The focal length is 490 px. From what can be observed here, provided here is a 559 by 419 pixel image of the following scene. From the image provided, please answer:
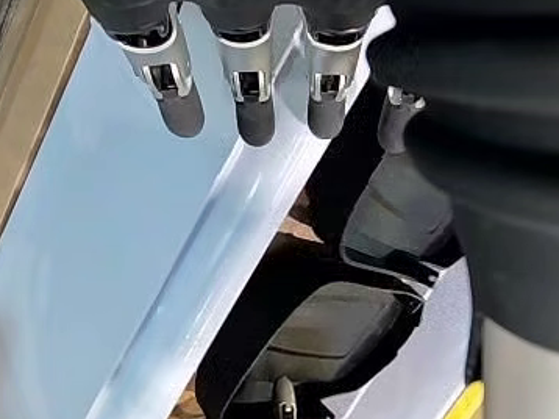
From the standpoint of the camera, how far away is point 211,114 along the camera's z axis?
24.6 centimetres

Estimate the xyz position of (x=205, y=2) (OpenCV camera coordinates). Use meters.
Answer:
(-0.013, -0.037, 0.090)

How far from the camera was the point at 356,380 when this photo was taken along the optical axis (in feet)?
1.82

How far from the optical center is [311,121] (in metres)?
0.18

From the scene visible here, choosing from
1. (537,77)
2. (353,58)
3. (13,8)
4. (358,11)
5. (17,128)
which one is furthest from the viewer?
(13,8)

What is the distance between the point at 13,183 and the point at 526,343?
20.75 inches

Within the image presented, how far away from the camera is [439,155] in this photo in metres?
0.07

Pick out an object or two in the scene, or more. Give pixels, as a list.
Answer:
- box wall (114,286)

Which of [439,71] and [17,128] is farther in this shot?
[17,128]

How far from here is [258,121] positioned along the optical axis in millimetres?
174

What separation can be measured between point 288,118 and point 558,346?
0.17m

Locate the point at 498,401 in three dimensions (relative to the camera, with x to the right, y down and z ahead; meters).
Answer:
(0.034, 0.030, 0.075)

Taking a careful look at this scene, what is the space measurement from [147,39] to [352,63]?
2.42 inches

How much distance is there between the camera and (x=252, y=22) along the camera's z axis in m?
0.12

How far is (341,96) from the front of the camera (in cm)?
16.6

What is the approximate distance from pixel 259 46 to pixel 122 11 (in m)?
0.05

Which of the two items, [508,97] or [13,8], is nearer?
[508,97]

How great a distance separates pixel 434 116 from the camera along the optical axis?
6.5 centimetres
